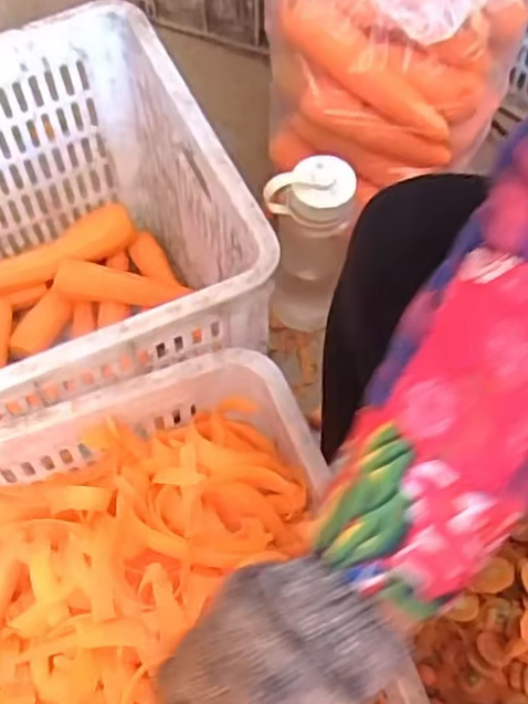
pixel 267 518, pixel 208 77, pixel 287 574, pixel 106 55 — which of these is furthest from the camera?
pixel 208 77

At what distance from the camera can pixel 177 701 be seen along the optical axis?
271 mm

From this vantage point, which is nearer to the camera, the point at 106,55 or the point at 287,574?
the point at 287,574

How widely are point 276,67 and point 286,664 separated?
692mm

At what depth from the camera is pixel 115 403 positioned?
21.10 inches

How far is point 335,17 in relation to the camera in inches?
29.26

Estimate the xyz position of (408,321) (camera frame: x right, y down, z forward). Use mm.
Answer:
(63, -9, 325)

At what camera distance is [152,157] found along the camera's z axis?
839 millimetres

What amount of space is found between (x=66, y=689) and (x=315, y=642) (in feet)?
0.847

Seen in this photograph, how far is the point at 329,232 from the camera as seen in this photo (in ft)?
2.541

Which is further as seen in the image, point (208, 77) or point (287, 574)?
point (208, 77)

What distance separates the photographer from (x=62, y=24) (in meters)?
0.712

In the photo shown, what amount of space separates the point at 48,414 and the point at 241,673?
312mm

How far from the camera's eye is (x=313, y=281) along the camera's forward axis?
82.5 centimetres

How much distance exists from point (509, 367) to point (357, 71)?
55.8 centimetres

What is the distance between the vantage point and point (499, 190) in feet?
0.991

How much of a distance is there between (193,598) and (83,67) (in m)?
0.540

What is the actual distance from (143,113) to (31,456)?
413 millimetres

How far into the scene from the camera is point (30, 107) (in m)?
0.756

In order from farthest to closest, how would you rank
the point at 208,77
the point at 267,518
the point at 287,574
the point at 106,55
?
the point at 208,77 > the point at 106,55 > the point at 267,518 > the point at 287,574

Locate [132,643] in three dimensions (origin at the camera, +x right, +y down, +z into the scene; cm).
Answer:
(-9.2, 20.2, 44.2)

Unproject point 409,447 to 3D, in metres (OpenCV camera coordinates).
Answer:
(0.060, 0.042, 0.289)
